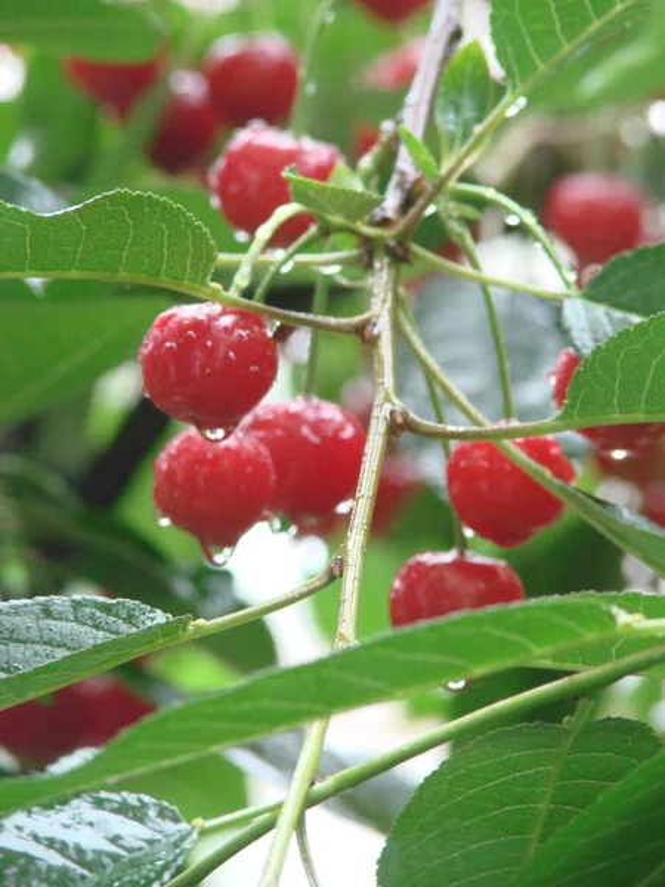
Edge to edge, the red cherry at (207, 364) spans 2 centimetres.
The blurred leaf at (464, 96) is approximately 1 centimetre in width.
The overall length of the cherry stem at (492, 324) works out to 3 centimetres.
